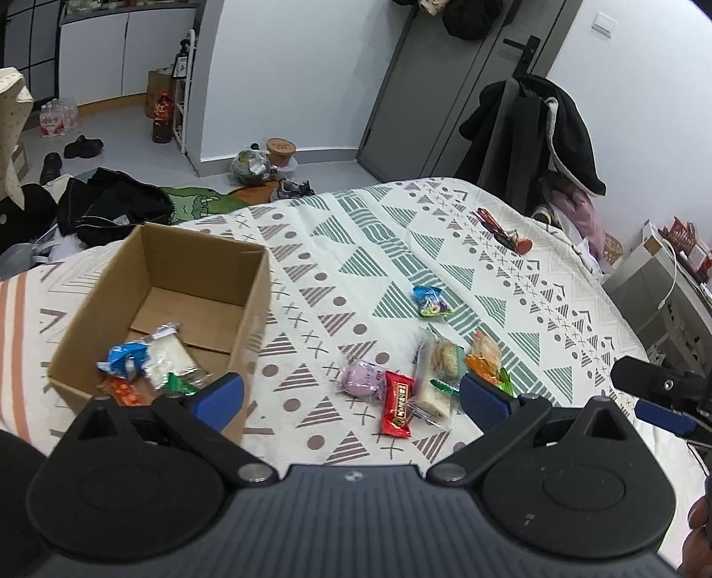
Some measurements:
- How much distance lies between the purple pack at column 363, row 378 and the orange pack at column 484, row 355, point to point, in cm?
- Looks like 14.6 centimetres.
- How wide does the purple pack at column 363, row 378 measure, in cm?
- That'd be about 4.9 centimetres.
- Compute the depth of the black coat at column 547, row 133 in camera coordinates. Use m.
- The depth is 0.725 metres.
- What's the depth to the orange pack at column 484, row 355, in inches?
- Around 14.2 inches.
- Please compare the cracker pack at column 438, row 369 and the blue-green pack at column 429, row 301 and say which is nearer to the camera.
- The closer one is the cracker pack.
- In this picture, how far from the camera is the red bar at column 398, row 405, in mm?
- Around 323 millimetres.
